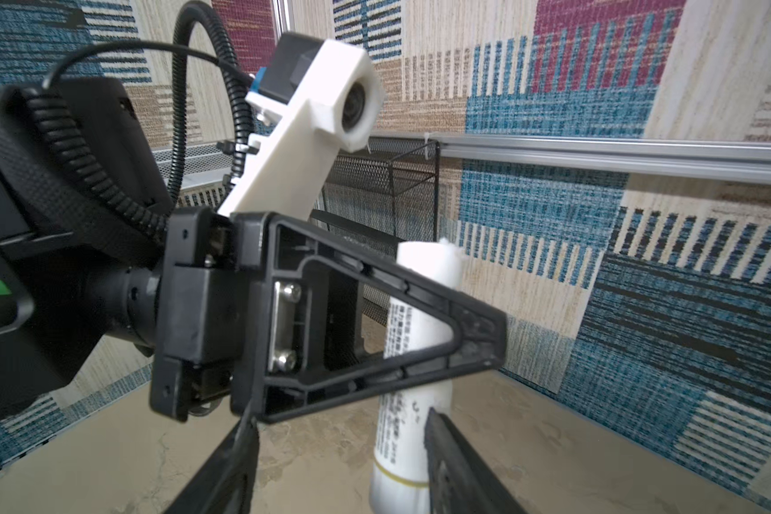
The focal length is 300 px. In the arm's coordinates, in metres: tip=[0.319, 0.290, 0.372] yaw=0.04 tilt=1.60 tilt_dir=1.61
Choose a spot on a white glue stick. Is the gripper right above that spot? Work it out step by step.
White glue stick: pixel (412, 421)
Going straight down, the gripper lands at: (340, 435)
Offset right in the picture ≈ 0.024 m
Offset up in the picture ≈ 0.003 m
Picture right, in the arm's axes = (cos(yaw), sin(yaw)) = (cos(0.04), sin(0.04)) = (0.999, 0.040)
Picture up, in the arm's axes = (-sin(yaw), cos(yaw)) = (-0.040, 0.999)
Move = offset right × picture right + offset up × picture up = 0.024 × (0.999, 0.040) + 0.003 × (-0.040, 0.999) = (0.024, 0.004) m
New position = tip + move = (0.319, 0.290) + (0.024, 0.004) = (0.343, 0.294) m
Distance to move = √(0.024² + 0.004²) = 0.024 m
Lined up (within 0.02 m)? 0.024 ≥ 0.02, so no
